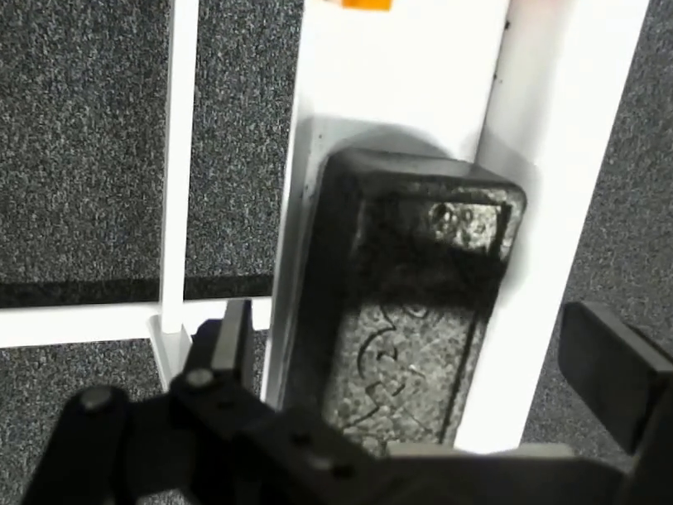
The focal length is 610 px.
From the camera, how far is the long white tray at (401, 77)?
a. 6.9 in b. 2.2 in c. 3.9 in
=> a.
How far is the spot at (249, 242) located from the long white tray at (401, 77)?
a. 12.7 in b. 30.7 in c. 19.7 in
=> b.
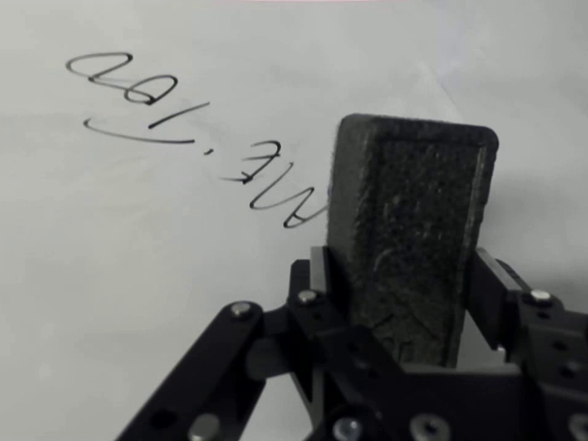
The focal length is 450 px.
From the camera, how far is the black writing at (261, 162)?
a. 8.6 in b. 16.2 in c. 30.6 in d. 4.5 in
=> a.
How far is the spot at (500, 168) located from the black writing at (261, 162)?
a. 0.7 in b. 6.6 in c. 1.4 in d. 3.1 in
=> b.
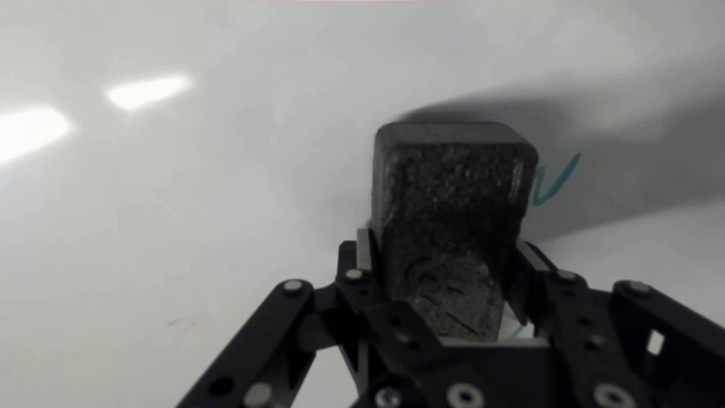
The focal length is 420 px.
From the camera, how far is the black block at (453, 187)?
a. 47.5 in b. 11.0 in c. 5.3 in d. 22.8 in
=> c.
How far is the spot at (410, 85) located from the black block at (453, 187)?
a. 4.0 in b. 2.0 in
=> b.
